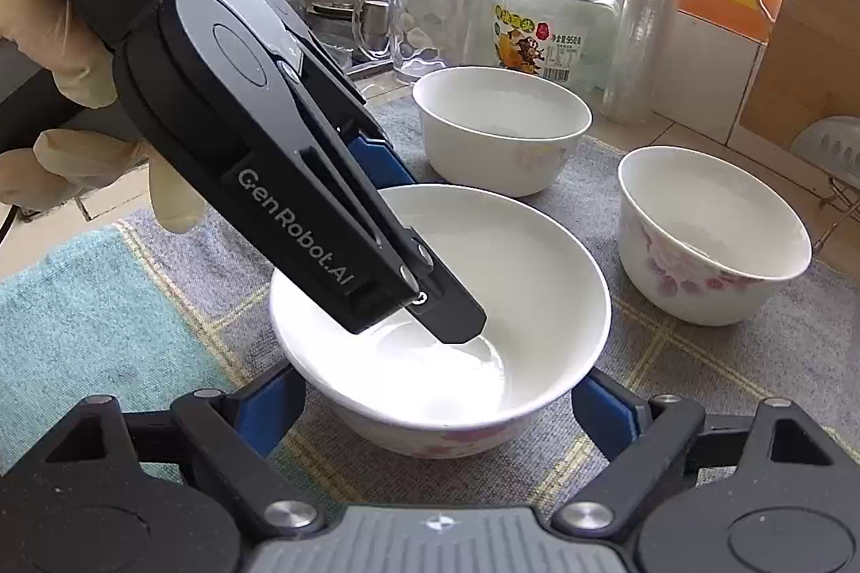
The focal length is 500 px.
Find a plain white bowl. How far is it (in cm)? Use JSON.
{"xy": [496, 140], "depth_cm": 24.9}
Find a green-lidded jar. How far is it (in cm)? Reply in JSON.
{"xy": [556, 15], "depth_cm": 36.7}
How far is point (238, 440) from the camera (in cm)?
7.5
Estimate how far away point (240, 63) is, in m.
0.087
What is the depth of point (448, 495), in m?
0.157
